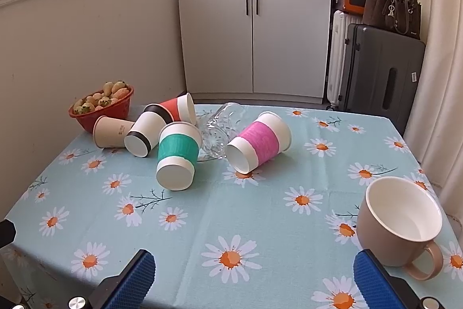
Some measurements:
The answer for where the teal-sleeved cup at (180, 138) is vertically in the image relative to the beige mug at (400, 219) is up.
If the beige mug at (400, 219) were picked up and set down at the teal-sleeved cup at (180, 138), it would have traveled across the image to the left.
